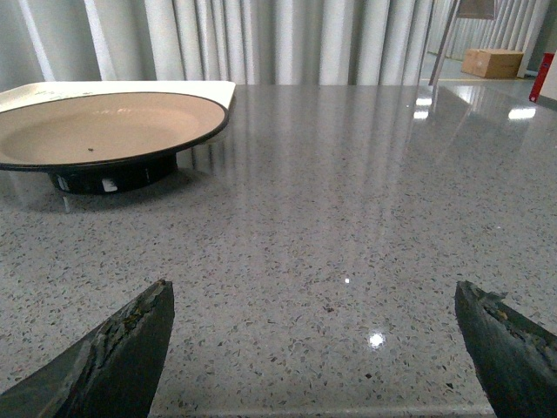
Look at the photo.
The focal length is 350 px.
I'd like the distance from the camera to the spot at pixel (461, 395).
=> 139 millimetres
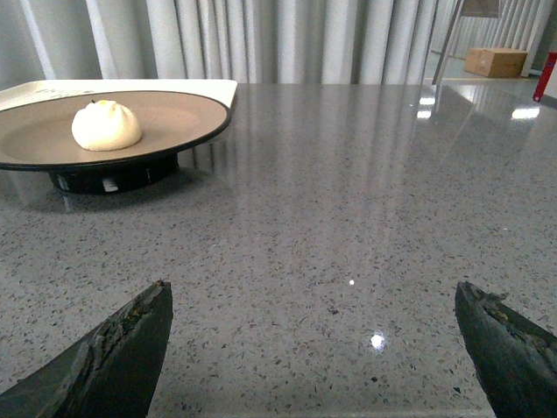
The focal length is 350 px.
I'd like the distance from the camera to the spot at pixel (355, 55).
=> 701 millimetres
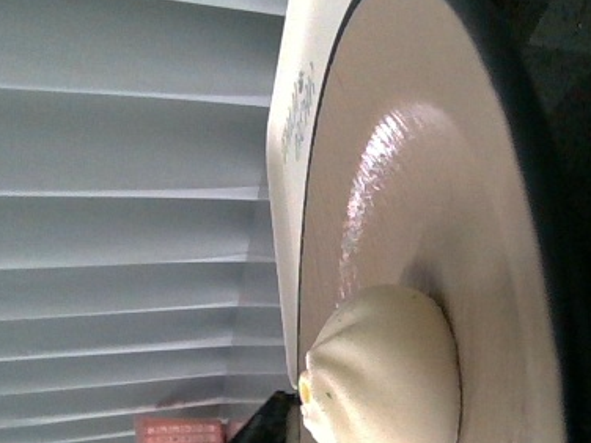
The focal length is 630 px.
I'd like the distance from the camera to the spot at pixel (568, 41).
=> 159 millimetres
